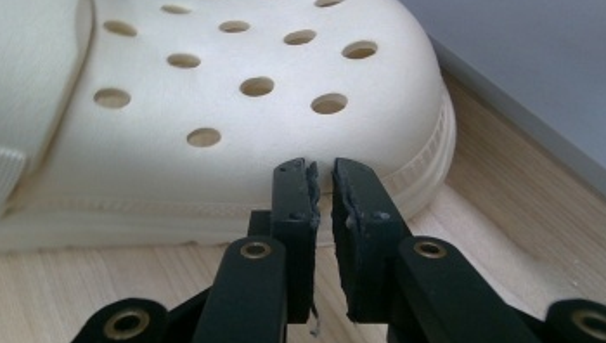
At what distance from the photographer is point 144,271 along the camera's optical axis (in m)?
0.159

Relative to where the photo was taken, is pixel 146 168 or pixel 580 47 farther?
pixel 580 47

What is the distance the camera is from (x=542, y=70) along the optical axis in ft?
0.534

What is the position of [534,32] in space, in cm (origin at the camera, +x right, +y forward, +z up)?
(10.4, 17.2, 6.3)

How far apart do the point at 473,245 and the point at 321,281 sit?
0.195 feet

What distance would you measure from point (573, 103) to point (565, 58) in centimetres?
2.4

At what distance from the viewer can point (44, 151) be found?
10.0 cm

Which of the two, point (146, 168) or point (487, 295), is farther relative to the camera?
point (146, 168)

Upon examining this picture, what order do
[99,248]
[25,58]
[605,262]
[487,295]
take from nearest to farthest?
1. [487,295]
2. [25,58]
3. [605,262]
4. [99,248]

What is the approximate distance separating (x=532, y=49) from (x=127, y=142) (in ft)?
0.555

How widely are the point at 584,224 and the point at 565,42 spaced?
0.267ft

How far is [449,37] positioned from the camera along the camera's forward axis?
0.569 ft

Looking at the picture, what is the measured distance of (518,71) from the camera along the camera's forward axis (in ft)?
0.532

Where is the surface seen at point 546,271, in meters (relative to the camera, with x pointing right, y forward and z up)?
(0.087, 0.137, -0.036)

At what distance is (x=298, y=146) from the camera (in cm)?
10.5

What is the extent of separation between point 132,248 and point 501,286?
150mm

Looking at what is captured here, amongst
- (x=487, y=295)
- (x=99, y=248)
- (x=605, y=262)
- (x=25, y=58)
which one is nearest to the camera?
(x=487, y=295)

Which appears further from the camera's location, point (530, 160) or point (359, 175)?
point (530, 160)

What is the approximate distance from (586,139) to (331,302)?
11.6 centimetres

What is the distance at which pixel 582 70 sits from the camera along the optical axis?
0.162 m

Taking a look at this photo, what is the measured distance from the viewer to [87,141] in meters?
0.100

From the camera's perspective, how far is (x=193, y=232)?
141 mm

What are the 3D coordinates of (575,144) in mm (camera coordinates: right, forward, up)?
(104, 147, 10)
